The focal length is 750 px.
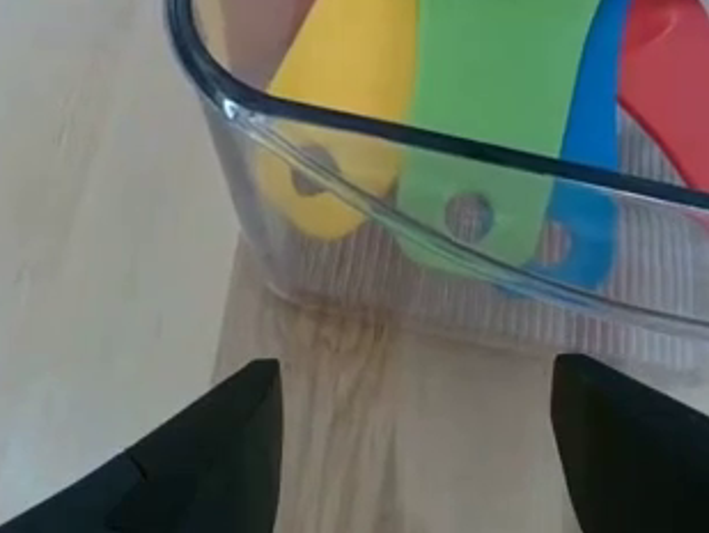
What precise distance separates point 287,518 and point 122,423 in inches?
1.78

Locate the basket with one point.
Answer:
(294,184)

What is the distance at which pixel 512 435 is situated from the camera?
18.8 centimetres

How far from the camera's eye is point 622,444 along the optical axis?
0.274ft

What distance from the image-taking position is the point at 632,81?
0.165 m

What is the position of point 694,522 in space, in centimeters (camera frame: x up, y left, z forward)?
(-2.4, -3.2, 7.0)

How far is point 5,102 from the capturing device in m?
0.207

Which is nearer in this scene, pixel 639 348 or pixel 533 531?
pixel 533 531

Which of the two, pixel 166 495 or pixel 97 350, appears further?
pixel 97 350

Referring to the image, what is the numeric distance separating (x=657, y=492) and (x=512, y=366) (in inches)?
4.70

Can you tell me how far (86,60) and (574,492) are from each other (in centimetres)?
18.3

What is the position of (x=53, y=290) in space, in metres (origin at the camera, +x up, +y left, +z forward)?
(-0.006, 0.076, 0.187)

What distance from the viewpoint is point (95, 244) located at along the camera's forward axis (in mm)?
194

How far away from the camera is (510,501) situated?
18.2 cm

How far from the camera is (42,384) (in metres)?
0.178

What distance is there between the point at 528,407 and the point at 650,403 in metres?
0.107

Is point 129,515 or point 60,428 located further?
point 60,428

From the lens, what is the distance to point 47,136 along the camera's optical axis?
204 mm
